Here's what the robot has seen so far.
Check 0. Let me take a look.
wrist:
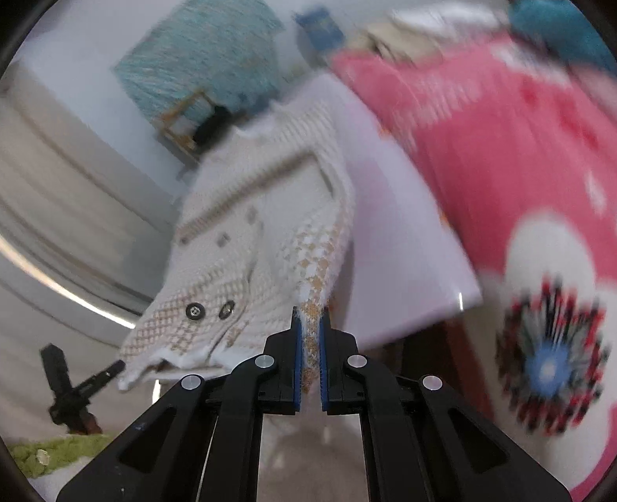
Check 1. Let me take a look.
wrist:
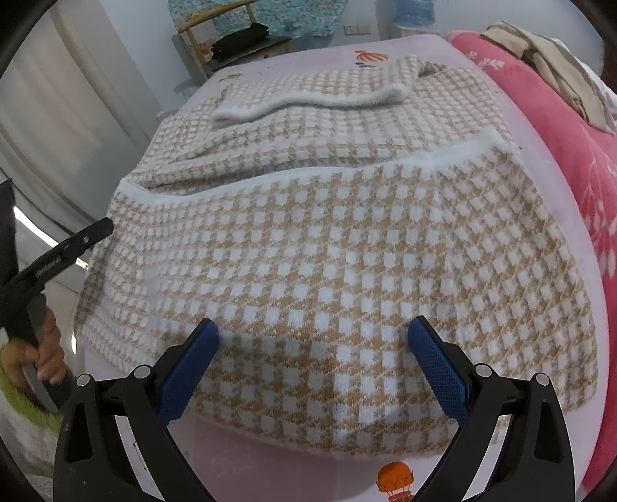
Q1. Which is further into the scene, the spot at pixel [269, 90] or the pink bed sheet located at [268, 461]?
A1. the spot at pixel [269, 90]

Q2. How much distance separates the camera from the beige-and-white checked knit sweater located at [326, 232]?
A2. approx. 128 mm

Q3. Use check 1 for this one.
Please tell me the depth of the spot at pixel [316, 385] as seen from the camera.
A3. approx. 94 mm

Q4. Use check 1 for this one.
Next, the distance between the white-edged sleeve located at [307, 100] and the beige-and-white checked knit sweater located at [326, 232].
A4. approx. 125 mm

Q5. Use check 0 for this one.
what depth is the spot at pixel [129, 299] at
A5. approx. 1087 mm

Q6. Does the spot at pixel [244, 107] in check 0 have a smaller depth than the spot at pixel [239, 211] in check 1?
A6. no

